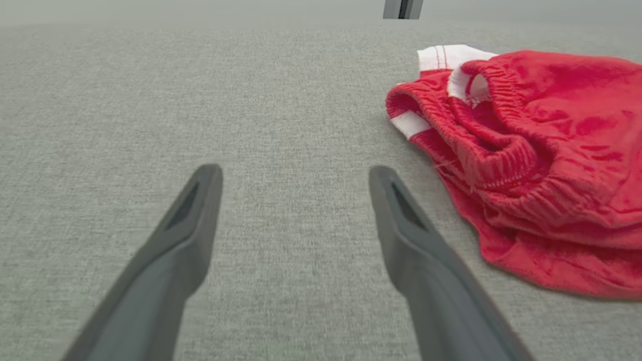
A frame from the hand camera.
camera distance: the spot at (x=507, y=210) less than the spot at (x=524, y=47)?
Yes.
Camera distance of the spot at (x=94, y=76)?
About 277 mm.
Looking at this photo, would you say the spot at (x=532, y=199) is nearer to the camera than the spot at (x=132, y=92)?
Yes.
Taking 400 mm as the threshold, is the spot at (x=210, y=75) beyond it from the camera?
No.
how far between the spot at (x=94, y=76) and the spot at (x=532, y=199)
About 294 mm.
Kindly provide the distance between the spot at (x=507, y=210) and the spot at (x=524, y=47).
About 225 mm.
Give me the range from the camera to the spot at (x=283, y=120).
About 237 mm.
